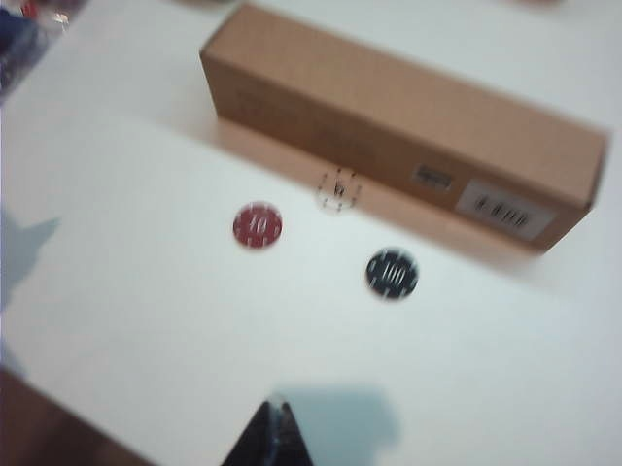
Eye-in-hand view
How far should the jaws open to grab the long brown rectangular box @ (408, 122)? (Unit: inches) About 3.5 in, judging by the image.
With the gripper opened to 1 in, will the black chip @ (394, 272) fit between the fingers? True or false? False
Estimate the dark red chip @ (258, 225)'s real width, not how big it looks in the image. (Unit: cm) roughly 3.9 cm
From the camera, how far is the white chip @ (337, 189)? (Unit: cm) Around 35.8 cm.
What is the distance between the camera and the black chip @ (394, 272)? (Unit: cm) 33.0 cm, roughly.
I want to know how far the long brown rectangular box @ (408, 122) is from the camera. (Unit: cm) Its depth is about 30.0 cm.
